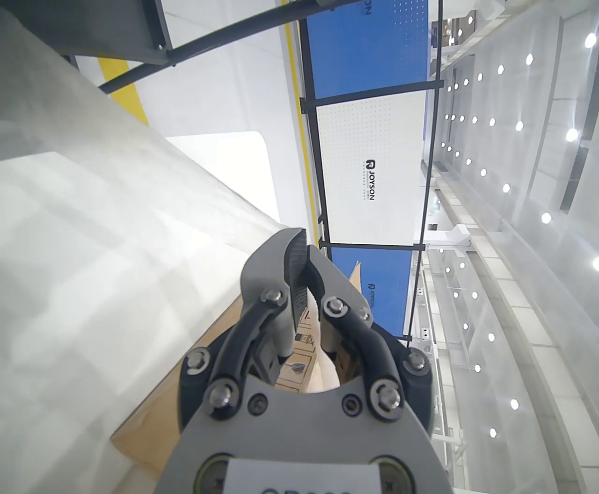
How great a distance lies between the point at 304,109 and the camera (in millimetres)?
2072

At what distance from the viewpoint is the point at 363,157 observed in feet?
7.036

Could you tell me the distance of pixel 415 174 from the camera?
2.079m

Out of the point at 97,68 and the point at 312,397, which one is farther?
the point at 97,68

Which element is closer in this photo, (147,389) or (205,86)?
(147,389)

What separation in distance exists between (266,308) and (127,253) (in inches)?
7.59

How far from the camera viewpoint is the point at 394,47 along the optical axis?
5.433 ft

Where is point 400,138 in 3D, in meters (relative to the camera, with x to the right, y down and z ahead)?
(0.837, -0.968, 1.968)

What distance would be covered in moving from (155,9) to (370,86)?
6.276 feet

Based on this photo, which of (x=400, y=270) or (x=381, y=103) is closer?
(x=381, y=103)

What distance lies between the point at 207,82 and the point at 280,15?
893 mm

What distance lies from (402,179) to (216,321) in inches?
87.99

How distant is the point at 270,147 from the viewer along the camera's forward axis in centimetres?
160.0

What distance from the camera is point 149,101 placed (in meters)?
0.773

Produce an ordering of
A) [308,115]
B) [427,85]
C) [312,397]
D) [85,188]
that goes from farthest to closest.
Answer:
[308,115], [427,85], [85,188], [312,397]

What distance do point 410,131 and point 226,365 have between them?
2316 millimetres

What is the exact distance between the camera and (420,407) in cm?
6.3

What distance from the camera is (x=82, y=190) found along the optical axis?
16.8 centimetres

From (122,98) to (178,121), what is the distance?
8.58 inches

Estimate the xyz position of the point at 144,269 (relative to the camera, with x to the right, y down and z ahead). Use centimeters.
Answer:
(-16.3, 2.2, 21.9)

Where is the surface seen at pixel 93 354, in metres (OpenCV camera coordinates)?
(-0.181, 0.091, 0.179)

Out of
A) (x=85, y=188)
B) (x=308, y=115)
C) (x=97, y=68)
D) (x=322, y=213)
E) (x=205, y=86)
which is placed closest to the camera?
(x=85, y=188)

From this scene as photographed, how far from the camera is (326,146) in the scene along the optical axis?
7.211 feet
